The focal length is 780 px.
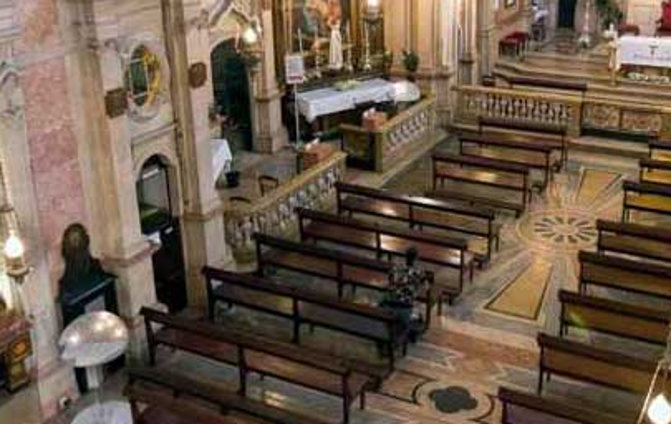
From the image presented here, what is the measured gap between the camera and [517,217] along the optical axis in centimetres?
1399

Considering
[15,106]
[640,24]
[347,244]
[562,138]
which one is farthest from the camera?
[640,24]

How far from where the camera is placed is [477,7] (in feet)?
68.9

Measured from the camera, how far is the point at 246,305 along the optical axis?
1089cm

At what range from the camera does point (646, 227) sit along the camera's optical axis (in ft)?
38.8

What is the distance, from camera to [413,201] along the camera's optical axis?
42.8 ft

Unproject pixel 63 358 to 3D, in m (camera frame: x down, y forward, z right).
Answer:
(1.50, 8.53, -2.85)

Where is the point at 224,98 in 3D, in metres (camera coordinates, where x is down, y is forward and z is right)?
(-2.42, 16.36, -2.33)

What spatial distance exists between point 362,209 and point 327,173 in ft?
5.00

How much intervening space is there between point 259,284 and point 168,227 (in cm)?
158

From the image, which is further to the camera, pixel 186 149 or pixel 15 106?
pixel 186 149

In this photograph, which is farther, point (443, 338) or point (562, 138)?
point (562, 138)

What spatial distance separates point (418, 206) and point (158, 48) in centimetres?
515

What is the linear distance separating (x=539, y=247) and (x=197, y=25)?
6613mm

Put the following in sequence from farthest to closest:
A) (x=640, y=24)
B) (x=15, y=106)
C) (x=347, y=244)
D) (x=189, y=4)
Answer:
(x=640, y=24) > (x=347, y=244) > (x=189, y=4) > (x=15, y=106)

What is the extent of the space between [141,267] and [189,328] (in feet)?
3.76

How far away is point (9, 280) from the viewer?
8.78 metres

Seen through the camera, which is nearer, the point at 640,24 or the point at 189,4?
the point at 189,4

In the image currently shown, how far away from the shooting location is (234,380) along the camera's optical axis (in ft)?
33.7

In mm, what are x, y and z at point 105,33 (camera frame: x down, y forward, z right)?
(-2066, 8878, -2653)

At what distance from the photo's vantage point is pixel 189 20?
10.1 meters

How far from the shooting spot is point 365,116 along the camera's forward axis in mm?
16386

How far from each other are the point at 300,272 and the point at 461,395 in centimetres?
293
